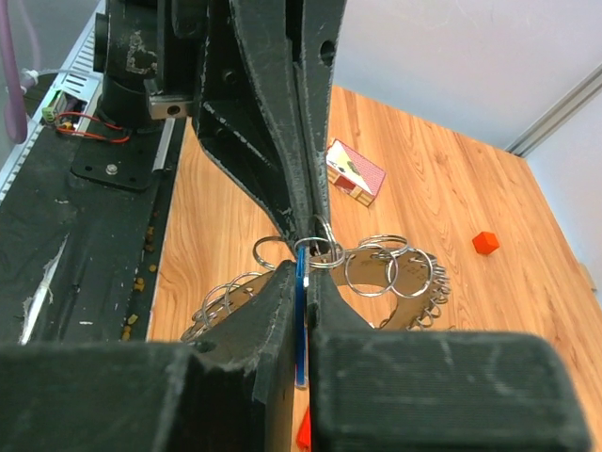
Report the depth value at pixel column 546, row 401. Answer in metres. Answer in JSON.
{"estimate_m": 0.030}
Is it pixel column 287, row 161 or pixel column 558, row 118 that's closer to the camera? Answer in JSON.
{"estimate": "pixel column 287, row 161"}
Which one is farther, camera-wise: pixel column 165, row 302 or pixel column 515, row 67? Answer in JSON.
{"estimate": "pixel column 515, row 67"}
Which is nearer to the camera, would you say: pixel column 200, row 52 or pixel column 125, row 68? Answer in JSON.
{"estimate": "pixel column 200, row 52"}
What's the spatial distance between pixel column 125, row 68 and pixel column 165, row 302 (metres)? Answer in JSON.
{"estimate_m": 0.207}
